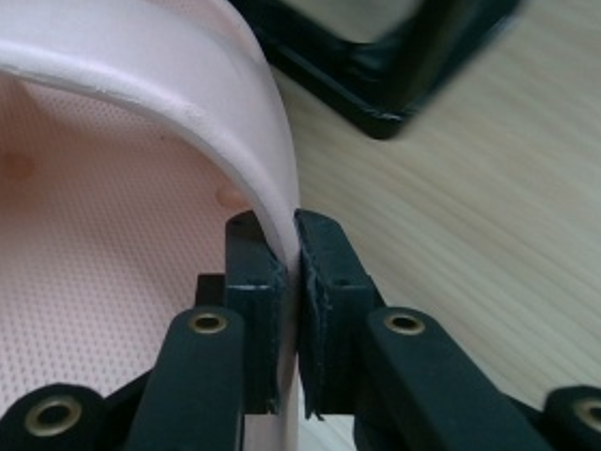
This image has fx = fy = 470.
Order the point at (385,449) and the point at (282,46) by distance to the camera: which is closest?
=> point at (385,449)
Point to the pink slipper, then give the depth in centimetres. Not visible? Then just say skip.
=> (33,209), 15 centimetres
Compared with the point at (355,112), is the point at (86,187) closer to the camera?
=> Yes.
